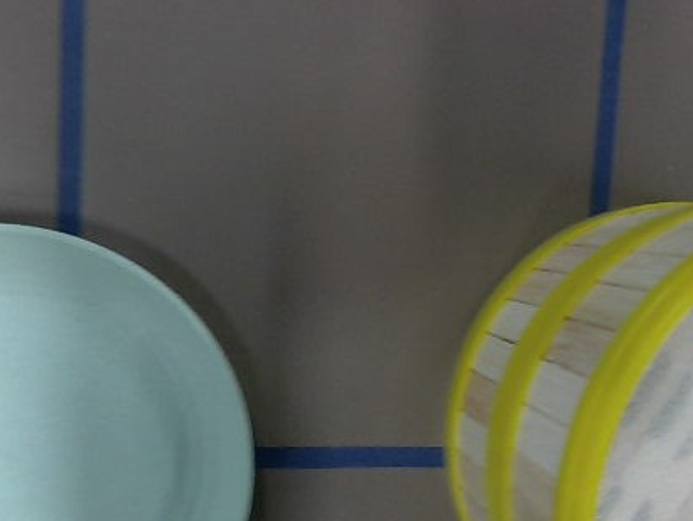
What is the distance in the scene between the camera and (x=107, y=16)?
12.91 inches

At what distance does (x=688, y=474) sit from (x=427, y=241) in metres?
0.14

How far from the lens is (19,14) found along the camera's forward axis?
0.32 metres

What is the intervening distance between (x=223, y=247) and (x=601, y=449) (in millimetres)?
178

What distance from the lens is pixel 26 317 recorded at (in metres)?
0.33

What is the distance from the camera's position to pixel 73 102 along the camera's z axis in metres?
0.33

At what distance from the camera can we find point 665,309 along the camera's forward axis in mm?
248

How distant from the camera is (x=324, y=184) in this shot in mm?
350

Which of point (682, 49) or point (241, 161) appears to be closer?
point (241, 161)

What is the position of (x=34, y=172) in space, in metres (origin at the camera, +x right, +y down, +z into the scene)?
(-0.132, -0.037, 0.326)

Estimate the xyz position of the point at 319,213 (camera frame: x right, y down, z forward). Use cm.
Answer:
(-1.2, -2.1, 35.0)

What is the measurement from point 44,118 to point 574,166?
24.0 centimetres

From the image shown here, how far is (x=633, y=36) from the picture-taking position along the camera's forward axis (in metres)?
0.38

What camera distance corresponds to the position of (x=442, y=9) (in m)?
0.36

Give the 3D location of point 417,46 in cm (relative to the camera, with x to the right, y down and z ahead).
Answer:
(3.2, -9.7, 35.5)

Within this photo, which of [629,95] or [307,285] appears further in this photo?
[629,95]

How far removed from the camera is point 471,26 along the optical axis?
35.9cm

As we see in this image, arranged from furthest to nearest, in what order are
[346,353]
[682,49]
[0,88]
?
[682,49] > [346,353] > [0,88]

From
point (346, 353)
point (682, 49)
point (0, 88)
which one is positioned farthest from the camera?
point (682, 49)

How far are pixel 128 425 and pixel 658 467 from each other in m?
0.22

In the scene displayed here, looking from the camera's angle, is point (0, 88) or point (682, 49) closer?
point (0, 88)

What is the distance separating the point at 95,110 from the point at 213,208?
6.4 centimetres

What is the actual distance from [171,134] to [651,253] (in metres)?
0.20
